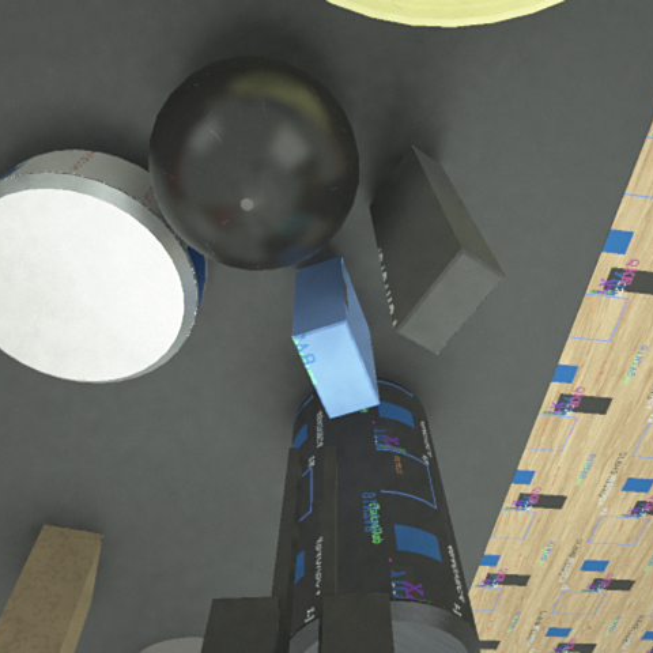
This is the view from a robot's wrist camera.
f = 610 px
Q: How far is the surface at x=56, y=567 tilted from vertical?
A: 0 degrees
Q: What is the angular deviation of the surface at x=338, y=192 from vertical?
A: 39 degrees
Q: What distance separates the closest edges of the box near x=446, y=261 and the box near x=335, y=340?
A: 24 mm
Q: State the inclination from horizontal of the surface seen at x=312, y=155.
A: 39 degrees
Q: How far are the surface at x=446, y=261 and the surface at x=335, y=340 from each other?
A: 68 mm
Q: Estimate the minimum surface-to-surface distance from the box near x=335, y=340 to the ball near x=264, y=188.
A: 20 mm
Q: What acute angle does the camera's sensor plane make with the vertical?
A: 58 degrees
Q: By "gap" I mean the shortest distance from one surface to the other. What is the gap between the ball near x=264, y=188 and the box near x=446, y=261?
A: 14 mm
